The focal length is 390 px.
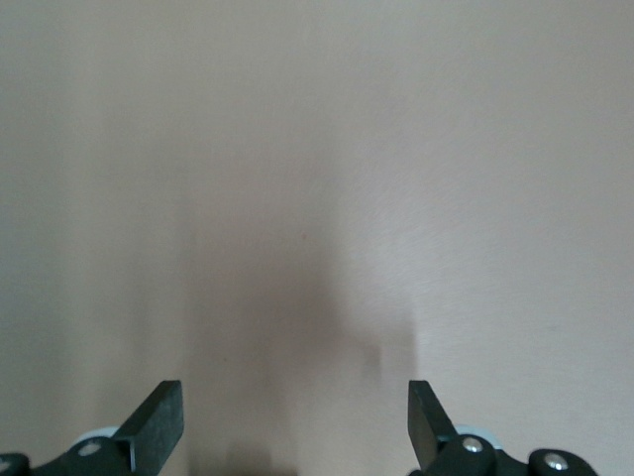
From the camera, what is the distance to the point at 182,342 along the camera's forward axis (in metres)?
0.19

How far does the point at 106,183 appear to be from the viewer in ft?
0.64

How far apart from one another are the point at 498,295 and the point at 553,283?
27mm

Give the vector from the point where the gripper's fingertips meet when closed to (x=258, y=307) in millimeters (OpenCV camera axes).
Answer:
(-21, -30, 27)

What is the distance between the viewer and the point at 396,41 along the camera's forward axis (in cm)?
19.5

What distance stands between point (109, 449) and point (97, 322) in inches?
4.17

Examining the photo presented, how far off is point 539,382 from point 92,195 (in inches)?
9.55

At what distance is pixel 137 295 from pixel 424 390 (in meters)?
0.14

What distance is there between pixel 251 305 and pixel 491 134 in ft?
0.48

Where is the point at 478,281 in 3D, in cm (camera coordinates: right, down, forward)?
(7.8, 1.9, 18.9)

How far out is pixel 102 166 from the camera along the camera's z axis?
197 millimetres

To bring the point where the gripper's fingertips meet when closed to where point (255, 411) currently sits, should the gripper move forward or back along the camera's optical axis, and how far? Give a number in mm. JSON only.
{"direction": "forward", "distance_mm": 25}

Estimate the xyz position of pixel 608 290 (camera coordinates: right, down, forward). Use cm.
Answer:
(14.2, 2.3, 18.7)

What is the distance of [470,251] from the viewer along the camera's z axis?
0.19 meters

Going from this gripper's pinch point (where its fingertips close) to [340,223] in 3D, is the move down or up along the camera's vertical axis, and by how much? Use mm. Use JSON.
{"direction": "up", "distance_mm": 72}

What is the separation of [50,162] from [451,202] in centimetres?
20.7

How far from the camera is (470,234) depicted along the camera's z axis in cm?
19.0

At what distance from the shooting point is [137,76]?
0.650 feet

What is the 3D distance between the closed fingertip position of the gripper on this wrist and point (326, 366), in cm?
2.8

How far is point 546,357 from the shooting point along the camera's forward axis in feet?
0.61

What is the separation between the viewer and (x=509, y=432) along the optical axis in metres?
0.18

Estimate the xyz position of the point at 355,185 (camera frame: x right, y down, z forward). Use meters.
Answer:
(0.018, -0.028, 0.192)
